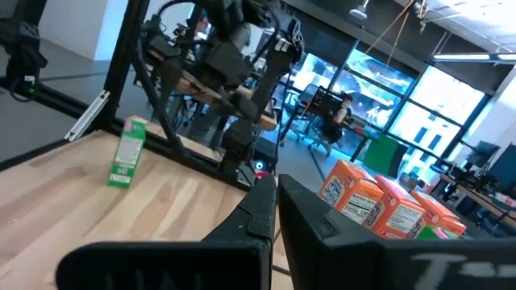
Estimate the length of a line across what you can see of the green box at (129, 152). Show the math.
Real span: about 4.2 cm
Edge pixels: (117, 149), (139, 155)
Apparent span = sqrt((139 - 117)^2 + (155 - 149)^2) = 23 px
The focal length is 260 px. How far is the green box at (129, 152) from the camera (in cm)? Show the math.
Distance from the camera = focal length * real span / apparent span = 260 * 4.2 / 23 = 47.5 cm
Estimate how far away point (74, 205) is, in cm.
44.3
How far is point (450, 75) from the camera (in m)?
4.377
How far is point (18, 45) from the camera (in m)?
0.637
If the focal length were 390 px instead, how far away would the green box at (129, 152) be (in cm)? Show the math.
Distance from the camera = focal length * real span / apparent span = 390 * 4.2 / 23 = 71.2 cm
